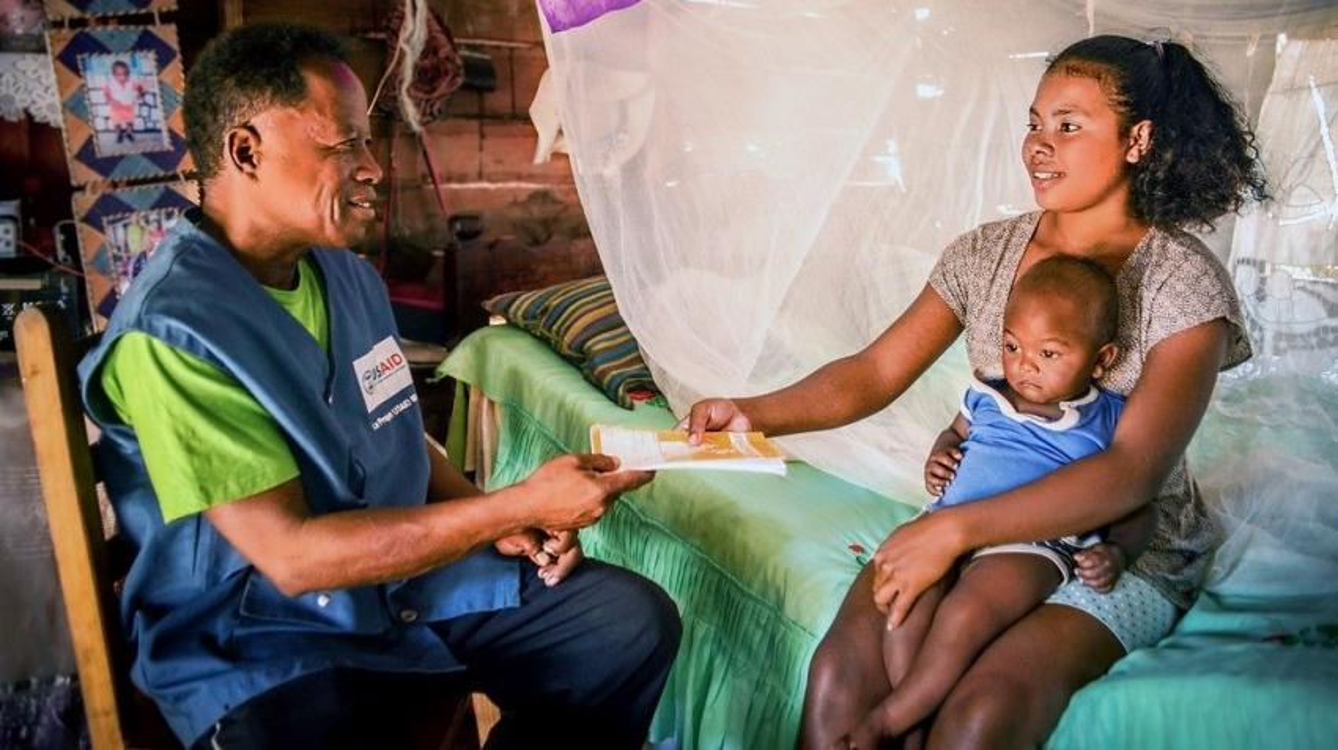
estimated depth of the spot at [120, 0]:
2.20 metres
measured depth of the framed photo on wall at pixel [120, 101]:
2.24 metres
measured depth of the striped pillow at pixel [581, 333]:
2.03 metres
distance camera to the spot at [1302, 48]:
1.36 metres
depth at the spot at [370, 631]:
1.12 metres
